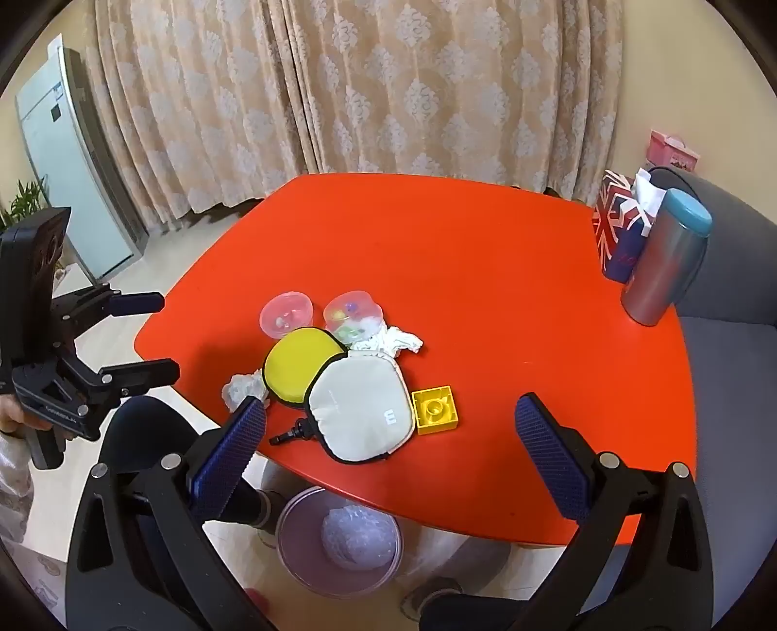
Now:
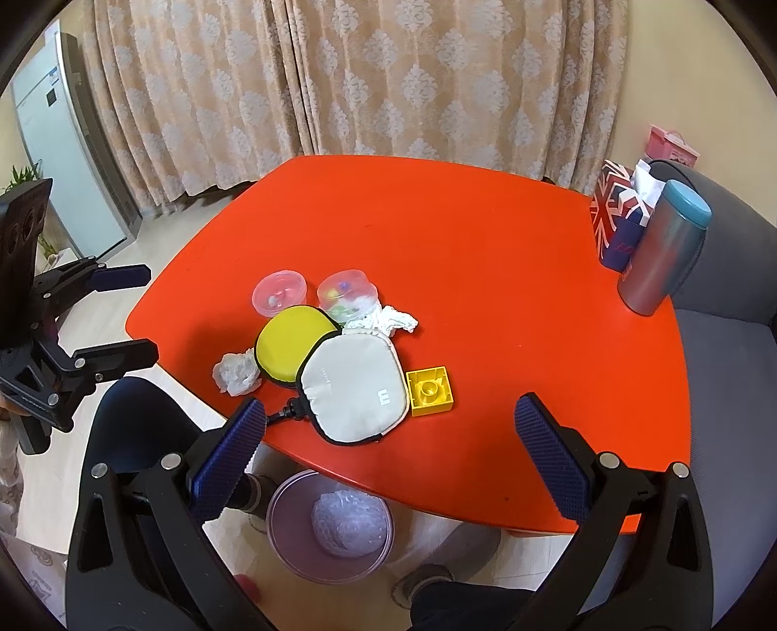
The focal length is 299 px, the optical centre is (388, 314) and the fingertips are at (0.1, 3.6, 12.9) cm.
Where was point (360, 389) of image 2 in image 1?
[366, 409]
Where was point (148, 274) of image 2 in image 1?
[162, 301]
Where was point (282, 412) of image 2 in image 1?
[291, 432]
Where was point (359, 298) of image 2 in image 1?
[365, 319]
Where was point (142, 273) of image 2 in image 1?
[156, 300]
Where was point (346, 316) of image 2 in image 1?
[353, 337]
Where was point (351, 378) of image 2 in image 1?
[359, 399]
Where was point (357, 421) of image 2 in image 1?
[364, 440]
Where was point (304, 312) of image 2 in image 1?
[311, 334]
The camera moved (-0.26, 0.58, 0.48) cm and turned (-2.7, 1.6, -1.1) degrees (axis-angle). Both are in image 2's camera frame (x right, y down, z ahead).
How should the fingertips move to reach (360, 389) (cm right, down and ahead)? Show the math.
Same point in image 1: (366, 409)
Lens distortion: small
Corrected for the turn = (366, 409) rotated by (2.7, -1.6, 1.1) degrees = (356, 393)
Shift in x = 356 - 360 = -4 px, too small to triangulate
Depth ~ 21.6 cm
Right of the camera = (x - centre x) * depth / focal length = (360 - 388) * 21.6 / 299 = -2.0 cm
Down from the camera = (y - centre y) * depth / focal length = (389 - 314) * 21.6 / 299 = 5.4 cm
Offset = (right, down, depth) - fingertips = (-2.0, 5.4, 21.6) - (0.1, 3.6, 12.9) = (-2.1, 1.8, 8.7) cm
If I closed now, would that point be between the fingertips? no
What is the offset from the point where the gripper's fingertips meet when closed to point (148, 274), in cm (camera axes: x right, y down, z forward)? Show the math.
Same point in image 1: (162, 301)
Lens distortion: too large to triangulate
Depth ~ 18.4 cm
Right of the camera ~ -19.6 cm
Down from the camera ~ -3.2 cm
Offset = (right, down, depth) - fingertips = (-19.6, -3.2, 18.4) - (0.1, 3.6, 12.9) = (-19.7, -6.8, 5.5) cm
If I closed now, would that point be between the fingertips? no
